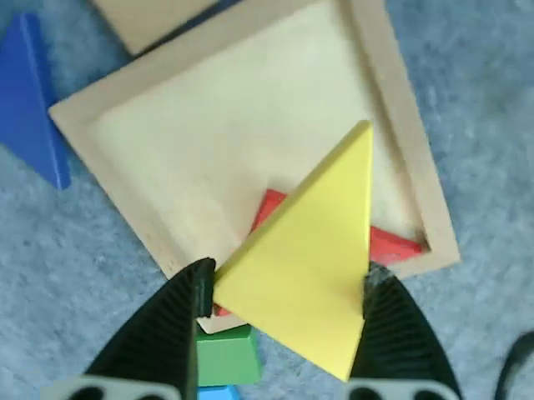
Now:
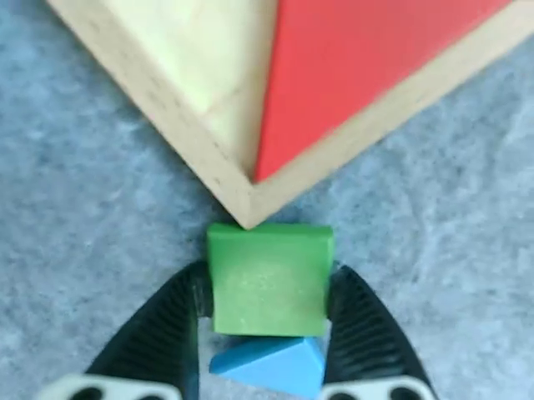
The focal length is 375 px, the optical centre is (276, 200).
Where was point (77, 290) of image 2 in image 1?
[102, 333]
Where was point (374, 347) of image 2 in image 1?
on the gripper
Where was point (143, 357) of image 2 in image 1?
on the gripper
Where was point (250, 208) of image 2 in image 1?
[212, 325]
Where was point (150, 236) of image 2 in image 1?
hidden
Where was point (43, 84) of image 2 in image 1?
[111, 237]
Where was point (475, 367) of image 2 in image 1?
out of view
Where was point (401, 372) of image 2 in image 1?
on the gripper
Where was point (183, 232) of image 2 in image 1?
hidden
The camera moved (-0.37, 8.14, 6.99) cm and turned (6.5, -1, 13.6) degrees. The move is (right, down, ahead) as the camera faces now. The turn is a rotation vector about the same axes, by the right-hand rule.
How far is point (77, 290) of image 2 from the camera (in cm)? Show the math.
Same point in image 1: (102, 333)
Lens distortion: small
Corrected for the turn = (102, 333) rotated by (-6.5, 1, -13.6) degrees = (143, 421)
Parallax in y = 421 − 290 = 131 px
Pixels from centre = 421 − 200 = 221 px
Depth = (focal length × move down − pixels from centre × move ahead) ÷ parallax = (375 × 8.14 − 221 × 6.99) ÷ 131 = (3052.5 − 1544.79) ÷ 131 = 1507.71 ÷ 131 = 11.5 cm
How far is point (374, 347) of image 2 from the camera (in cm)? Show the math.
Same point in image 1: it moves with the camera, so can't triangulate
Estimated depth ≈ 8.7 cm
